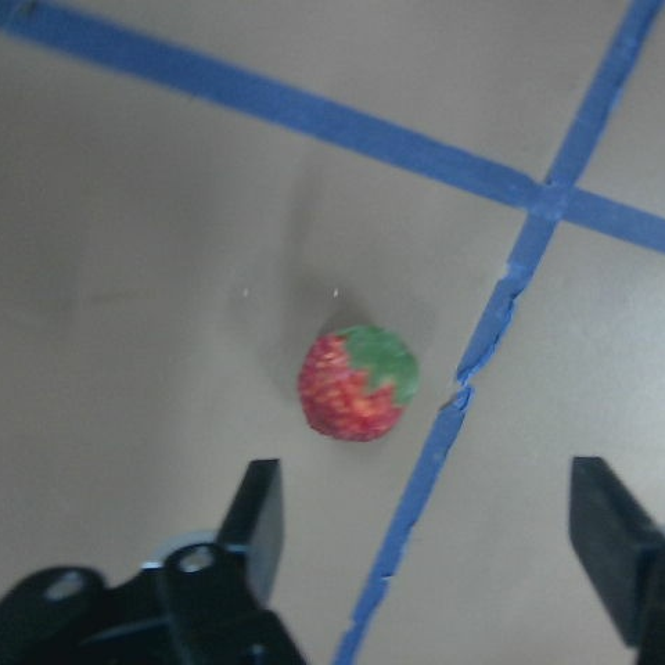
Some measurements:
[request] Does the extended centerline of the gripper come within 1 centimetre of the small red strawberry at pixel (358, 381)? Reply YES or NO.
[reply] NO
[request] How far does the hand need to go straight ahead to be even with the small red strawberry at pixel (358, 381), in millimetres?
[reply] The small red strawberry at pixel (358, 381): 28 millimetres.
